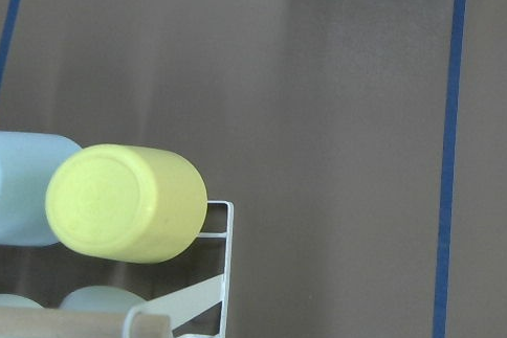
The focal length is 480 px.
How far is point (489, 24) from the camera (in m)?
0.416
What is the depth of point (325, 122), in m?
0.409
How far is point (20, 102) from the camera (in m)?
0.423
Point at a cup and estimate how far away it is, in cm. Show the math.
Location: (24, 158)
Opposite edges: (35, 133), (35, 245)
Span in the image = 245 − 133 = 112 px
True span ≈ 6.8 cm
Depth = focal length × true span / span in the image = 480 × 6.8 / 112 = 29.1 cm
